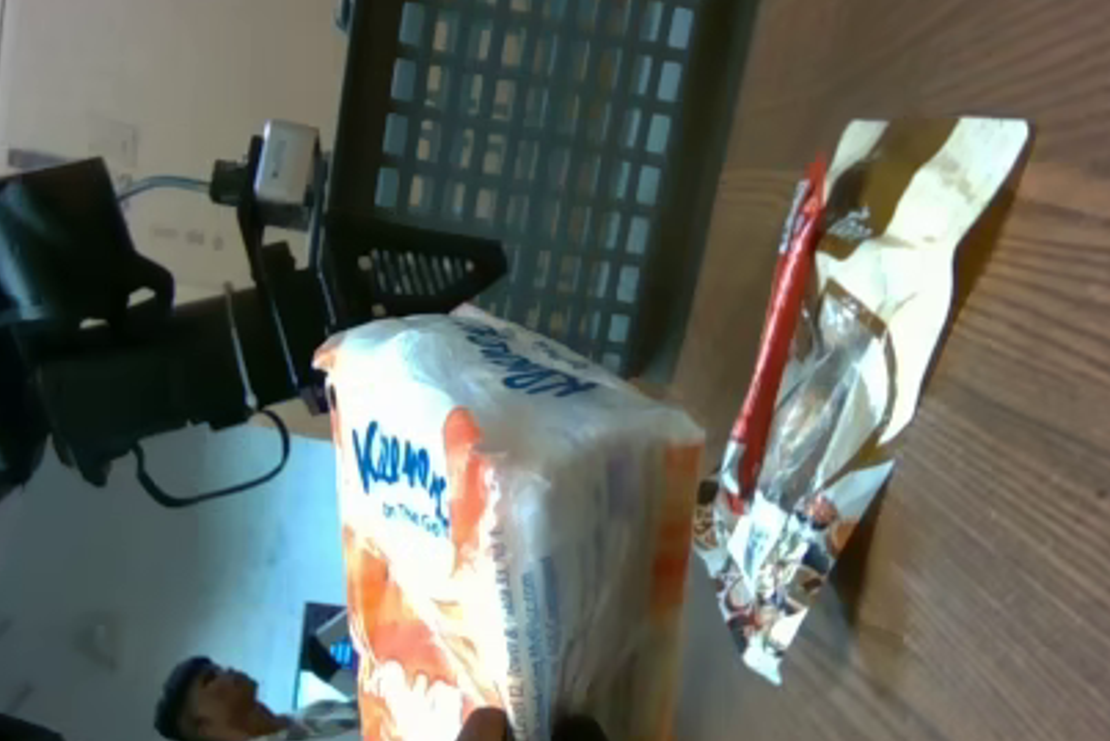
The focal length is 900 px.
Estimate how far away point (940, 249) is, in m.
0.296
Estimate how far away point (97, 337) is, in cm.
39.1
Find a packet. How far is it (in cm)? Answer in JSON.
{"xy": [891, 202], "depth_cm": 33.9}
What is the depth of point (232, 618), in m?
4.268
